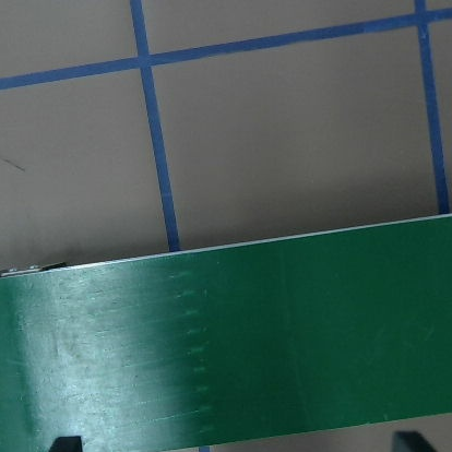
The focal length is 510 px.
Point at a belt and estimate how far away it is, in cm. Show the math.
Location: (224, 361)
Edges: (219, 248), (244, 440)
Size in the image = sqrt((244 - 219)**2 + (440 - 248)**2) = 194 px
True size ~ 14.9 cm
Depth = focal length * true size / size in the image = 510 * 14.9 / 194 = 39.2 cm
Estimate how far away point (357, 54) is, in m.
0.445
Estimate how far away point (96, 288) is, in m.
0.387
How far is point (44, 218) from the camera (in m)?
0.451
